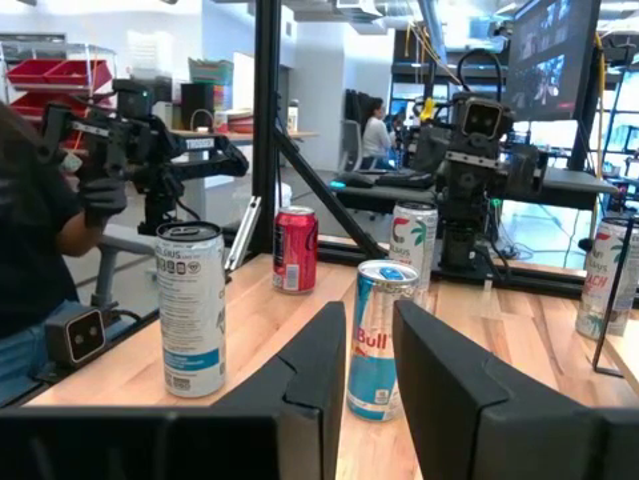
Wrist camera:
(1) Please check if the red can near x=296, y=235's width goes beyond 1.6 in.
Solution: Yep
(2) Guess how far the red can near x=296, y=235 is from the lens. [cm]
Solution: Around 60.0 cm
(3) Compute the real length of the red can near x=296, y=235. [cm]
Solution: Around 12.3 cm
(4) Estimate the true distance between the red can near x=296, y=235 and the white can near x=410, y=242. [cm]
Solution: Around 16.1 cm
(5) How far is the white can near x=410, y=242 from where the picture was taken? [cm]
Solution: Around 53.5 cm
